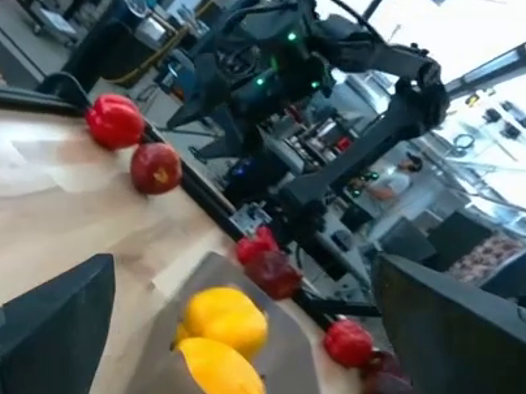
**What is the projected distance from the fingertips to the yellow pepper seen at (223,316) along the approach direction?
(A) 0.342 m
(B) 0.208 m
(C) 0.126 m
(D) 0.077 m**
(B) 0.208 m

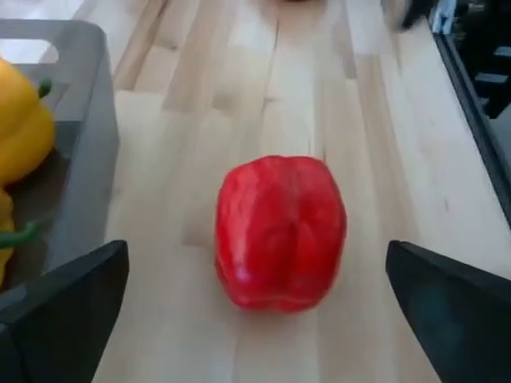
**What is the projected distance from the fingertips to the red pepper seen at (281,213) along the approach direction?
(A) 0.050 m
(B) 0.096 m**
(A) 0.050 m

